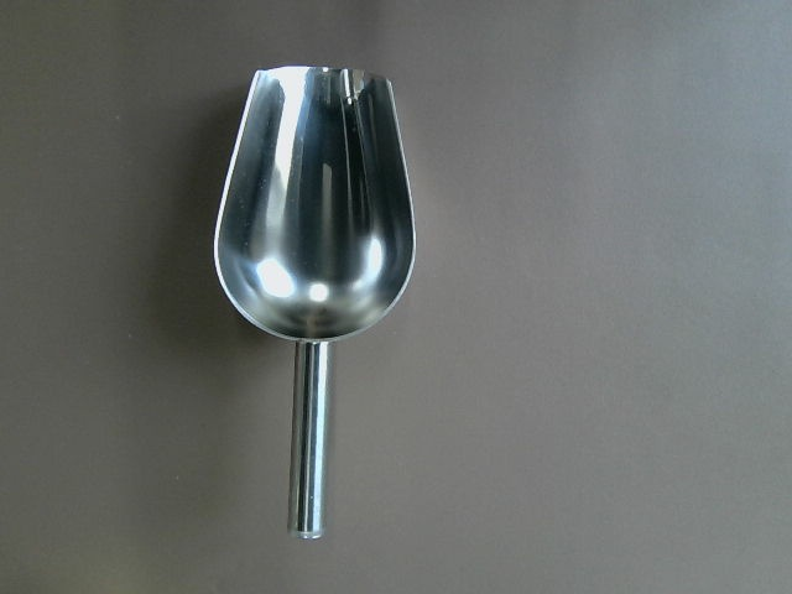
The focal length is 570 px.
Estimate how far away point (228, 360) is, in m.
0.321
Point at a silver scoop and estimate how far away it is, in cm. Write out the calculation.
Location: (314, 235)
Edges: (220, 282), (384, 314)
Apparent size = sqrt((384 - 220)**2 + (314 - 282)**2) = 167 px
Real size ~ 7.9 cm
Depth = focal length * real size / apparent size = 570 * 7.9 / 167 = 27.0 cm
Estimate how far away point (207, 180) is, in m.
0.311
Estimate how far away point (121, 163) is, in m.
0.309
